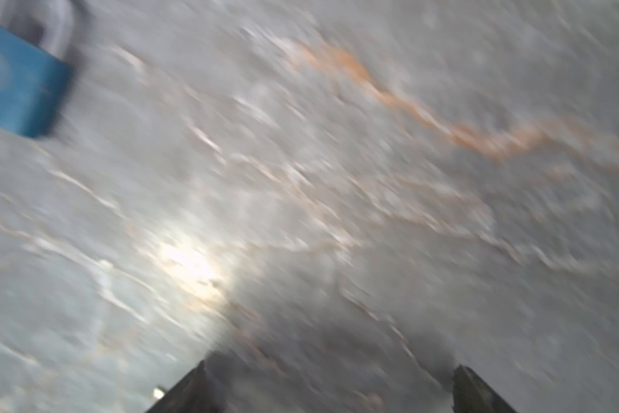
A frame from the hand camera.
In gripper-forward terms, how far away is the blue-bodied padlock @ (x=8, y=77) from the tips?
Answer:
1.1 inches.
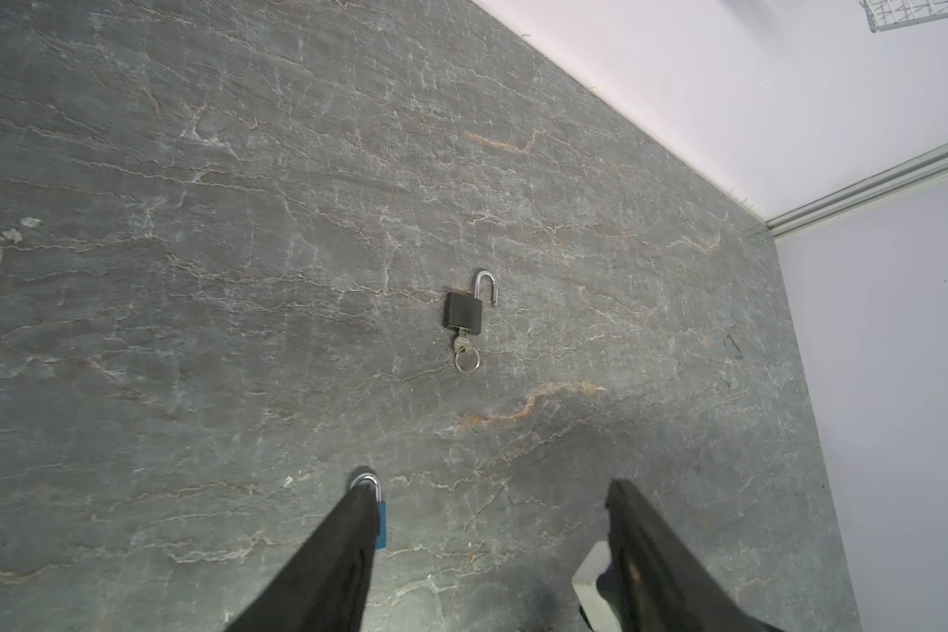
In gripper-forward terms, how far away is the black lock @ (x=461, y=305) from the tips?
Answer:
8.5 inches.
